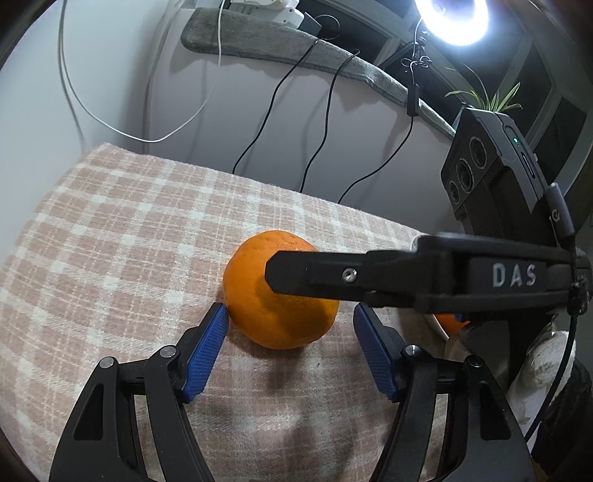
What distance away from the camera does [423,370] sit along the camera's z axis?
0.194 feet

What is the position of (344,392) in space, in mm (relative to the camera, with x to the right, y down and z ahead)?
(37, 102, 133)

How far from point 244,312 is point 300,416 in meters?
0.078

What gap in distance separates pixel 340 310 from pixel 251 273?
98 mm

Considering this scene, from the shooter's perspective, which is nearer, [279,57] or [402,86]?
[279,57]

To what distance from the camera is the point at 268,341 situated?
11.3cm

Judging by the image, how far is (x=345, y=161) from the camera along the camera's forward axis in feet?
1.439

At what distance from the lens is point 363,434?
11.2 centimetres

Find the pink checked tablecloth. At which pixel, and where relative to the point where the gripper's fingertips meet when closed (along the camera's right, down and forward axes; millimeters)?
(111,230), offset (-141, -47, 6)

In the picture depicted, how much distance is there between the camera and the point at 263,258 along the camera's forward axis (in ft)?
0.382

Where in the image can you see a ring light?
[450,16]

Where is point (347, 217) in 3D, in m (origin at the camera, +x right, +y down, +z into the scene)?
(0.068, -0.037, 0.276)

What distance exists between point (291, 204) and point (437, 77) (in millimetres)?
1332

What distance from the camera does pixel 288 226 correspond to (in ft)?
0.716

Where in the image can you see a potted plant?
(486, 98)

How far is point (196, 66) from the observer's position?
0.855 feet

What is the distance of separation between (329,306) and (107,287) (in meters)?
0.141

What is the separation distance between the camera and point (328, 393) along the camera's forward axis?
12.9 centimetres

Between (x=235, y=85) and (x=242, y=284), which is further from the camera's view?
(x=235, y=85)

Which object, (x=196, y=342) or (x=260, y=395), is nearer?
(x=196, y=342)

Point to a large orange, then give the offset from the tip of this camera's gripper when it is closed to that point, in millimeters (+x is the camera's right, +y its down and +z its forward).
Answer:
(259, 296), offset (-16, -11, -23)
